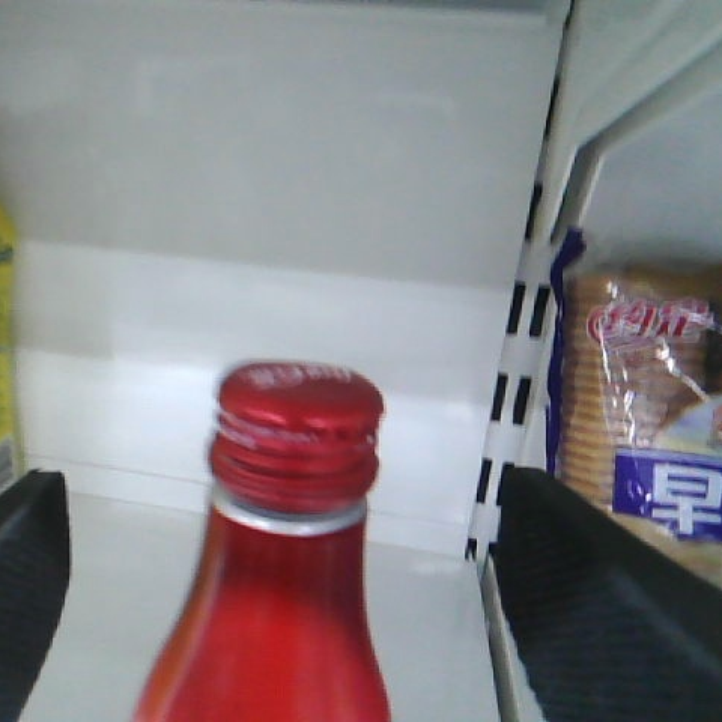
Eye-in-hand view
For a straight-on approach to the red cap, shift the end effector 0.1 centimetres to the right and 1.8 centimetres up.
